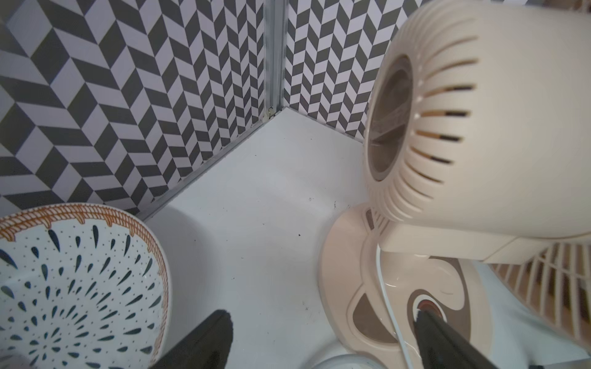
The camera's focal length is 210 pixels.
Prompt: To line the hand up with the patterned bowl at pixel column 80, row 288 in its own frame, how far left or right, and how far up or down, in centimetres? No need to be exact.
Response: In gripper coordinates, pointing the fingers straight at the patterned bowl at pixel column 80, row 288 calls for a shift of 22 cm to the left and 8 cm down.

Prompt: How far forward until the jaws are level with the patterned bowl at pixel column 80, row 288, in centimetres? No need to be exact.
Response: The gripper's remaining advance to be level with the patterned bowl at pixel column 80, row 288 is 8 cm.

